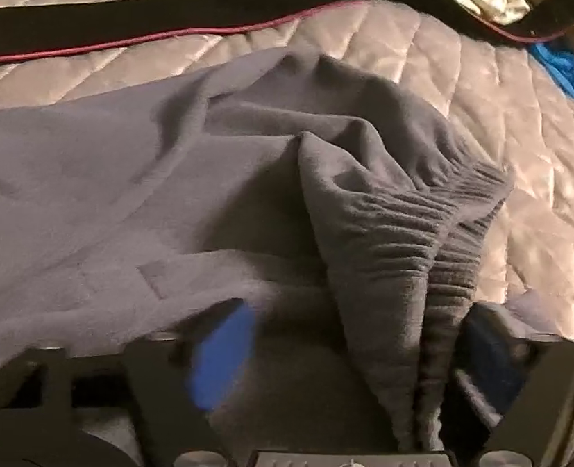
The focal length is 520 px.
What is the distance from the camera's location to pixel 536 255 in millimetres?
271

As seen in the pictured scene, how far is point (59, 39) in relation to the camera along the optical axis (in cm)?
28.4

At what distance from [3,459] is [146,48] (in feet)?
0.98

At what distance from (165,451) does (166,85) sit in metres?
0.23

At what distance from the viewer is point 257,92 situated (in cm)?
27.8

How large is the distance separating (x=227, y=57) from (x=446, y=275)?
0.25 metres

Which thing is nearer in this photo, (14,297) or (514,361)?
(514,361)

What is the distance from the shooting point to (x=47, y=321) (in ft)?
0.47

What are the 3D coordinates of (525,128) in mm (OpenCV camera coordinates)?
(190, -83, 378)

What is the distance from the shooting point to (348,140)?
0.26 m

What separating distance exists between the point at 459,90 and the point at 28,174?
0.32 m

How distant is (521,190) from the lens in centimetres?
31.9

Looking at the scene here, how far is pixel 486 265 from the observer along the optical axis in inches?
10.20

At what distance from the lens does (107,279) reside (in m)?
0.17

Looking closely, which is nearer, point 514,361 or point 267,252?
point 514,361

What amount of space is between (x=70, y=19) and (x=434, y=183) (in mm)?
248

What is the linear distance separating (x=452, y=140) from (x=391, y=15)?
19.6cm

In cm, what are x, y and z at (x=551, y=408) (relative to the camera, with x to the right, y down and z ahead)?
(4.0, 2.8, 6.9)

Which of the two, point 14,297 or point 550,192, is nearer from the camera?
point 14,297

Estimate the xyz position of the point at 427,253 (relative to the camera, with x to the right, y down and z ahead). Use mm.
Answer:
(40, 6, 146)

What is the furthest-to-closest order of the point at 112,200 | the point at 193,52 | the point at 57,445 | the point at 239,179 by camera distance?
1. the point at 193,52
2. the point at 239,179
3. the point at 112,200
4. the point at 57,445

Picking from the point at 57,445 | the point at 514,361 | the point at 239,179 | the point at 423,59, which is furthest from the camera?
the point at 423,59

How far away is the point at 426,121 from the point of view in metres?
0.27
